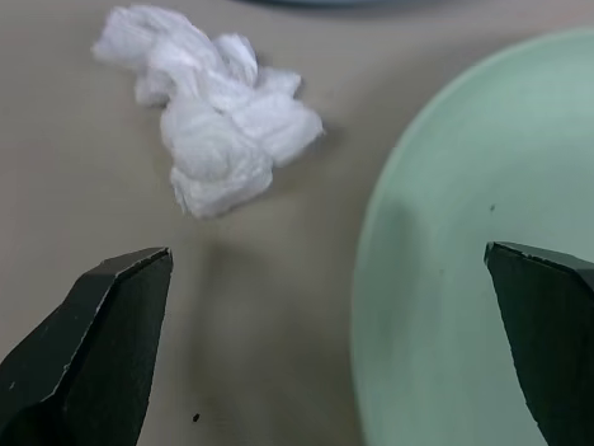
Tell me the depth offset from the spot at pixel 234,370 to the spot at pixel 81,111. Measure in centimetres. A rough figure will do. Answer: 2 cm
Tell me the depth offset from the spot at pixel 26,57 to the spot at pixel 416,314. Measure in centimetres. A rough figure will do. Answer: -2 cm
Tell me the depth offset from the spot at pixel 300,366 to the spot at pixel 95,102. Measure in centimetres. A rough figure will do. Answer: 2 cm
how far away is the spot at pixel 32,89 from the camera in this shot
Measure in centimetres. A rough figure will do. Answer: 14 cm
